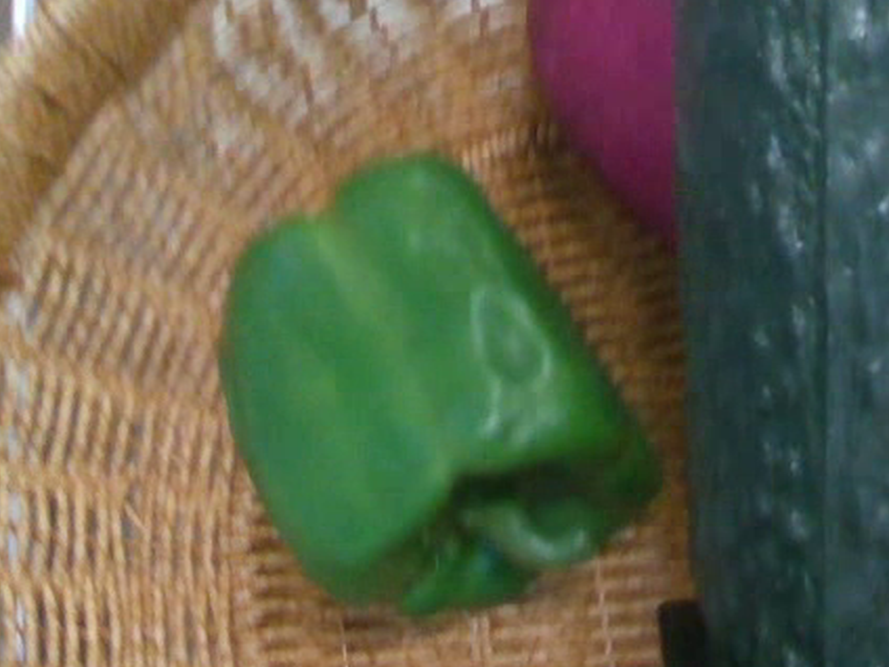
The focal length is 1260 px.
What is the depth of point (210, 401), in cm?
27.9
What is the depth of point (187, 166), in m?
0.266
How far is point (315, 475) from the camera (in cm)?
22.8
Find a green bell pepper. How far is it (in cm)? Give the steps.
Location: (441, 447)
Edge pixels: (263, 499), (563, 307)
Span in the image = √((563 - 263)² + (499 - 307)²) = 356 px
Physical span ≈ 6.5 cm
Depth = focal length · physical span / span in the image = 1260 · 6.5 / 356 = 23.0 cm
